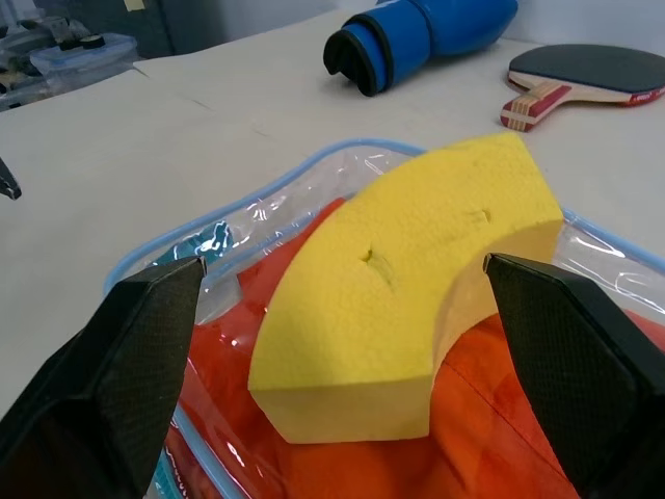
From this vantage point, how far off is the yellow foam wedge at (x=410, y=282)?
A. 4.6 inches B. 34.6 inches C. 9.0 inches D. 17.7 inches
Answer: A
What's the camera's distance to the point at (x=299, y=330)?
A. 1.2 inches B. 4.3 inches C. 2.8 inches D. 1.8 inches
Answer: B
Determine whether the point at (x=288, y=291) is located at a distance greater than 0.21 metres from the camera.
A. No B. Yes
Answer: A
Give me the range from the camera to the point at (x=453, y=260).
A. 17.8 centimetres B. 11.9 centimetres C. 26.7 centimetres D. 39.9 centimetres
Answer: B
